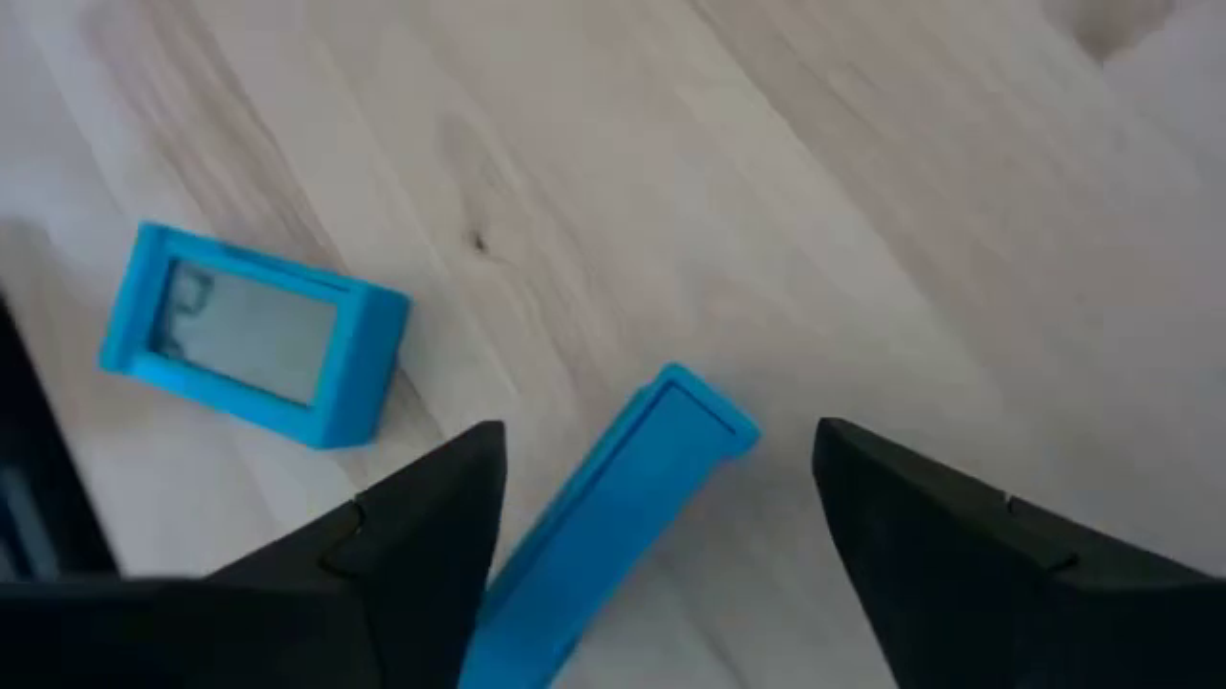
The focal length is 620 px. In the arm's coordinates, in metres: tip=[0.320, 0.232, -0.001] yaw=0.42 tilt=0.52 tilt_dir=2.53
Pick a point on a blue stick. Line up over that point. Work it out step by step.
Blue stick: pixel (613, 508)
Going straight down, the gripper lands at: (670, 448)
Offset right in the image ≈ -0.004 m
Offset up in the image ≈ -0.006 m
Image right, in the arm's axes = (cos(yaw), sin(yaw)) = (cos(0.42), sin(0.42)) = (0.913, 0.408)
Image up, in the arm's axes = (-sin(yaw), cos(yaw)) = (-0.408, 0.913)
Move = offset right × image right + offset up × image up = -0.004 × (0.913, 0.408) + (-0.006) × (-0.408, 0.913) = (-0.001, -0.007) m
Goal = tip + move = (0.320, 0.232) + (-0.001, -0.007) = (0.319, 0.225) m
Distance to move = √((-0.001)² + (-0.007)²) = 0.007 m
Lined up before moving (within 0.02 m)? 0.007 < 0.02, so yes
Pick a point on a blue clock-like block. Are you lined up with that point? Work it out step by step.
Blue clock-like block: pixel (251, 345)
Going straight down, the gripper lands at: (670, 448)
Offset right in the image ≈ -0.092 m
Offset up in the image ≈ 0.020 m
Image right, in the arm's axes = (cos(yaw), sin(yaw)) = (cos(0.42), sin(0.42)) = (0.913, 0.408)
Image up, in the arm's axes = (-sin(yaw), cos(yaw)) = (-0.408, 0.913)
Move = offset right × image right + offset up × image up = -0.092 × (0.913, 0.408) + 0.020 × (-0.408, 0.913) = (-0.092, -0.019) m
Goal = tip + move = (0.320, 0.232) + (-0.092, -0.019) = (0.228, 0.213) m
Distance to move = √((-0.092)² + (-0.019)²) = 0.094 m
Lined up (within 0.02 m)? 0.094 ≥ 0.02, so no
